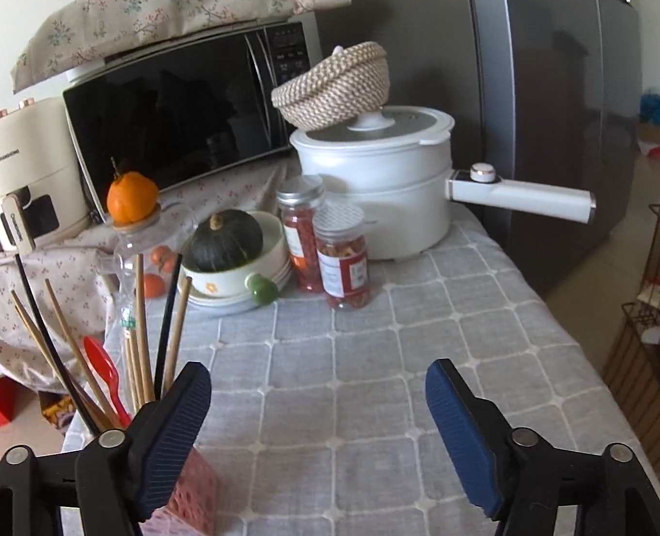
> Please tell me the depth of the holder at (189, 496) as seen from the camera. Use meters.
0.216
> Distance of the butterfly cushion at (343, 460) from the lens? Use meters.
can't see any butterfly cushion
